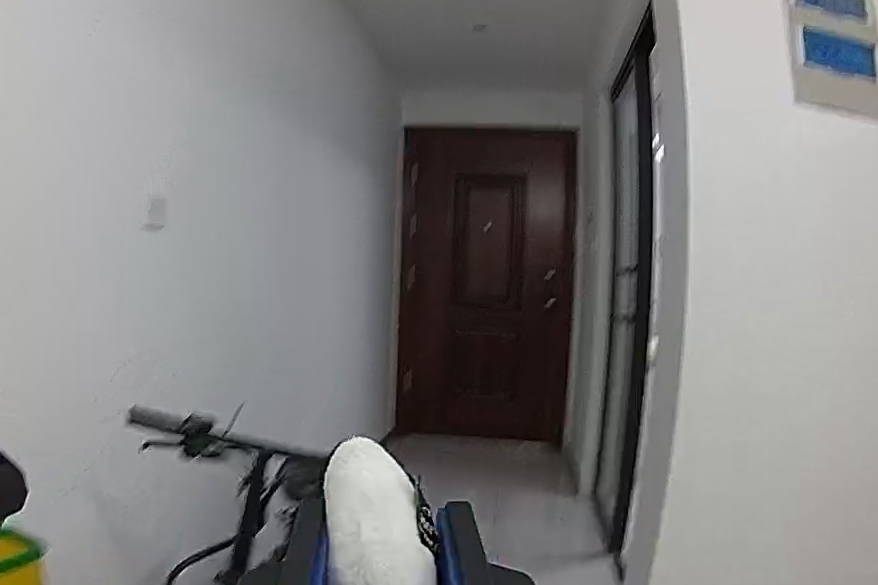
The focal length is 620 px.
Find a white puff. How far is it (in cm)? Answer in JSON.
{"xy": [382, 572], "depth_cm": 10.0}
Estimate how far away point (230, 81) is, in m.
1.676
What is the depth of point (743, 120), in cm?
125.7
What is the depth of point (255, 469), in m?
1.066
